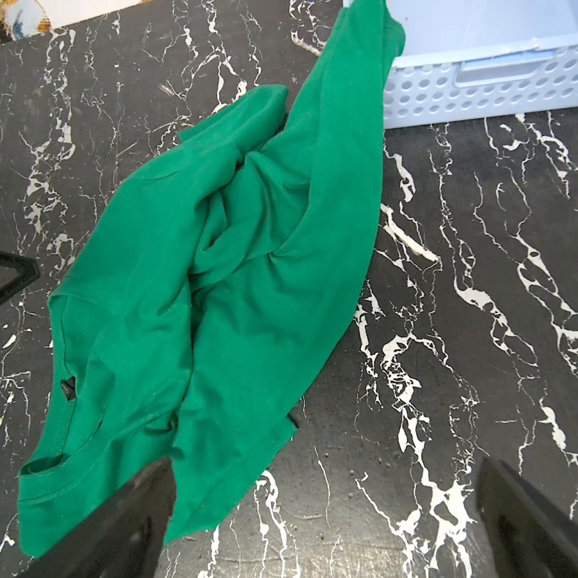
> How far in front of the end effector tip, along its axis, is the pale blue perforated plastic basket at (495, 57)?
About 245mm along the axis.
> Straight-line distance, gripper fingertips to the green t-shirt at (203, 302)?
Around 241mm, I'd say.
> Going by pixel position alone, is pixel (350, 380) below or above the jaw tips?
In the picture, pixel (350, 380) is above the jaw tips.
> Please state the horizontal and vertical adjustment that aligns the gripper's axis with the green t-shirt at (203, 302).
It's 117mm left and 54mm down in the gripper's frame.
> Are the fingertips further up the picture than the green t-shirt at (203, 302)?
No.
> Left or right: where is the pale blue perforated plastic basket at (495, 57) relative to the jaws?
Right, as far as I can tell.
